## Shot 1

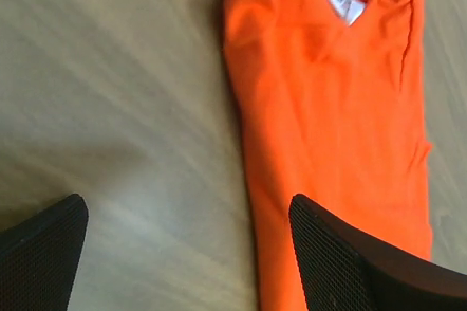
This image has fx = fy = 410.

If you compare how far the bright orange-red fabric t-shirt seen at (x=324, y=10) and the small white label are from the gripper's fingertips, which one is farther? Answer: The small white label
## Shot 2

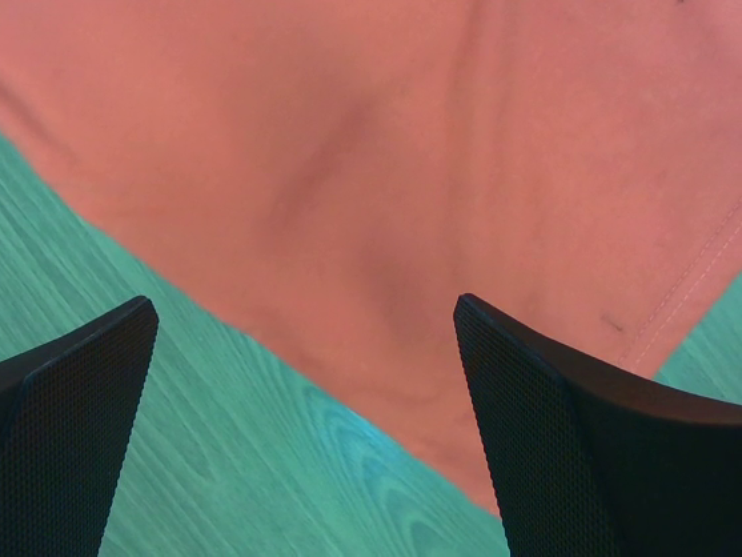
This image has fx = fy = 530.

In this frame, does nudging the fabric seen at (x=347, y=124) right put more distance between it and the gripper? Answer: Yep
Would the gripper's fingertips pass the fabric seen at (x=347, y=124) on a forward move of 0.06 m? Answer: Nope
